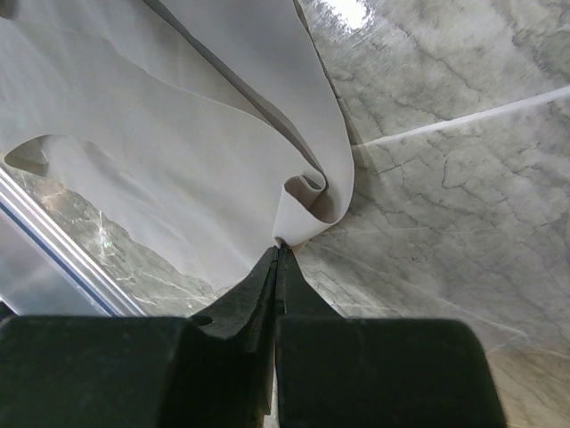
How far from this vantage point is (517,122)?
9.1 cm

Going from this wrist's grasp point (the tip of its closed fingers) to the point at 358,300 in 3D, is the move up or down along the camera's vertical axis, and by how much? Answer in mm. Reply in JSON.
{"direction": "down", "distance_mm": 22}

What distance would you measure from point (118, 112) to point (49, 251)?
0.828ft

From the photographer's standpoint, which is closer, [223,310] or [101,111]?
[223,310]

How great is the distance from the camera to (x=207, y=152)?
156 millimetres

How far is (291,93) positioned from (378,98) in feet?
0.099

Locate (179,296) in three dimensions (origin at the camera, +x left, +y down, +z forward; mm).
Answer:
(82, 62, 257)

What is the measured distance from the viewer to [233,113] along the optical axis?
13.7cm

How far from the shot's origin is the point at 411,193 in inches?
4.64

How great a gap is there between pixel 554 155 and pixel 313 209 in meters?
0.080

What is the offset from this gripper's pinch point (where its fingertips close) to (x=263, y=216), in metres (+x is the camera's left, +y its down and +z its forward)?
(0.008, -0.017, 0.012)

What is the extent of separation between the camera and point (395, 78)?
0.100 meters

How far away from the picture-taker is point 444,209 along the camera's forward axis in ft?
0.377

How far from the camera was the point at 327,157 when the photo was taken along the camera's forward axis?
0.414ft

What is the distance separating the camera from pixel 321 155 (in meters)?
0.127

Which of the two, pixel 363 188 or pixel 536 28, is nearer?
pixel 536 28

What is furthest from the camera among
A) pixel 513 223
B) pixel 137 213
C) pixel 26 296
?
pixel 26 296

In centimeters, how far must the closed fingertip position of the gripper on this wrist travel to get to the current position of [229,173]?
4.3

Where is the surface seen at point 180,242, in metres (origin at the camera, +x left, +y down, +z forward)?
(0.068, 0.019, 0.214)

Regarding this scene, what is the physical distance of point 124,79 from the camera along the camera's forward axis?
0.158 metres

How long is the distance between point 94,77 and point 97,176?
74 mm

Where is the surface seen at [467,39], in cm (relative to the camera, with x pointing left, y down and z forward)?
(-4.4, -4.3, 8.7)

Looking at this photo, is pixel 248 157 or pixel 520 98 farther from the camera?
pixel 248 157

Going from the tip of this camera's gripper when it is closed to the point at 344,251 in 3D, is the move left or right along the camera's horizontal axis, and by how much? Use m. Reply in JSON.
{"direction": "right", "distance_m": 0.027}

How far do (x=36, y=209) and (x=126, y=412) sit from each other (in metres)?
0.355

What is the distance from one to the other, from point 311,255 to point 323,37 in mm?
90

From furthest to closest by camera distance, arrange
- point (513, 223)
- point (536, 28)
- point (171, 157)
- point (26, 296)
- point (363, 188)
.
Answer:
point (26, 296) → point (171, 157) → point (363, 188) → point (513, 223) → point (536, 28)
